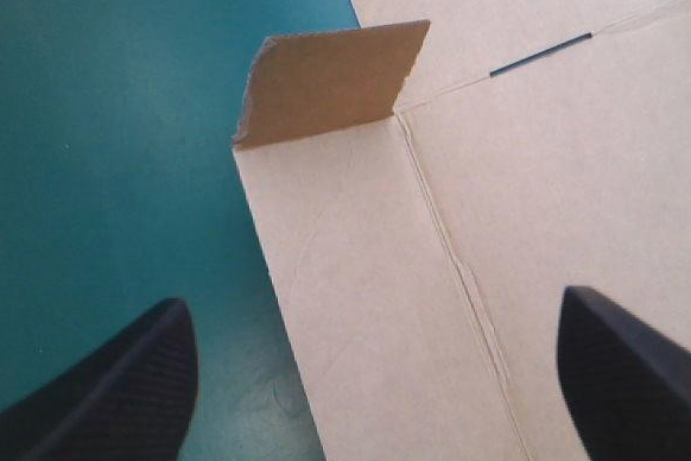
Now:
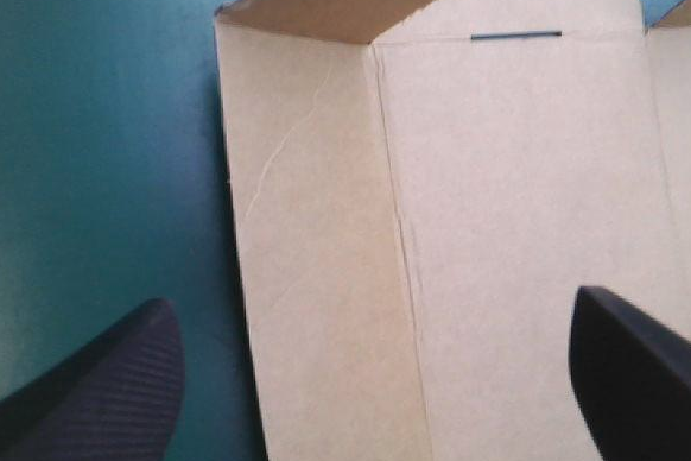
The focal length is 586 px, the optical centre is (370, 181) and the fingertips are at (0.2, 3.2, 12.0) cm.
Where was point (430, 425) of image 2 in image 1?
out of view
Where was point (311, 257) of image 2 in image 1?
[361, 320]
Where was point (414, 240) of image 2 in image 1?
[477, 284]
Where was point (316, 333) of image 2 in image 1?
[376, 389]
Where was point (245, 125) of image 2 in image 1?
[275, 224]
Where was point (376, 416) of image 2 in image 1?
out of view
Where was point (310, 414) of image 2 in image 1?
out of view
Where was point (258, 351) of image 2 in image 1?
[317, 412]
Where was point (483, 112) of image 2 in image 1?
[522, 141]
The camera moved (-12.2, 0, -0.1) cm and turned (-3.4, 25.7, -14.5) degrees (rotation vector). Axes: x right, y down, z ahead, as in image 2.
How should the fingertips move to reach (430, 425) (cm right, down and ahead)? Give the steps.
Match in image 1: out of view, so can't triangulate
Depth ≈ 30.9 cm
Right of the camera = (x − centre x) × depth ÷ focal length = (430 − 370) × 30.9 ÷ 586 = 3.2 cm
Down from the camera = (y − centre y) × depth ÷ focal length = (425 − 181) × 30.9 ÷ 586 = 12.9 cm
Offset = (right, down, depth) − fingertips = (3.2, 12.9, 30.9) − (0.2, 3.2, 12.0) = (3.0, 9.7, 18.9) cm
Would closing now pinch that exact spot? no
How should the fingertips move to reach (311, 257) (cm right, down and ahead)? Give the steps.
Match in image 1: (361, 320)
Lens distortion: small
With the camera's turn undone = (361, 320) rotated by (3.4, -25.7, 14.5) degrees = (45, 256)
Parallax in x = 45 − 311 = -266 px
Pixels from centre = 45 − 370 = -325 px
Depth = (focal length × move right − pixels from centre × move ahead) ÷ parallax = (586 × (-12.2) − (-325) × (-0.1)) ÷ (-266) = (-7149.2 − 32.5) ÷ (-266) = -7181.7 ÷ (-266) = 27.0 cm
Right of the camera = (x − centre x) × depth ÷ focal length = (311 − 370) × 27.0 ÷ 586 = -2.7 cm
Down from the camera = (y − centre y) × depth ÷ focal length = (257 − 181) × 27.0 ÷ 586 = 3.5 cm
Offset = (right, down, depth) − fingertips = (-2.7, 3.5, 27.0) − (0.2, 3.2, 12.0) = (-2.9, 0.3, 15.0) cm
Would closing now pinch that exact spot? no
